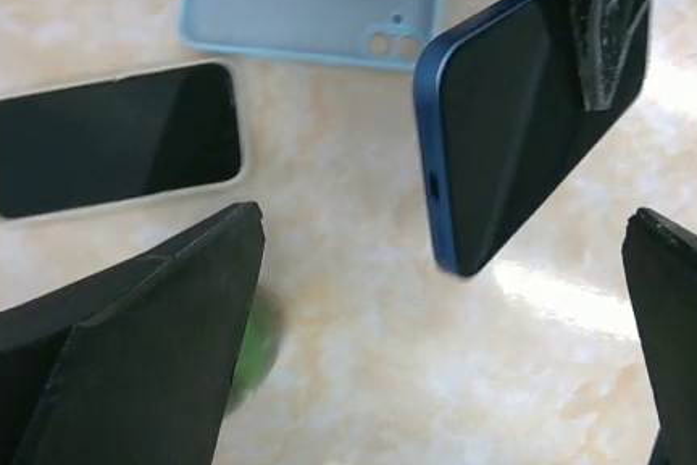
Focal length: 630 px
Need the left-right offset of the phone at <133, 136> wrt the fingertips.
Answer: 17 cm left
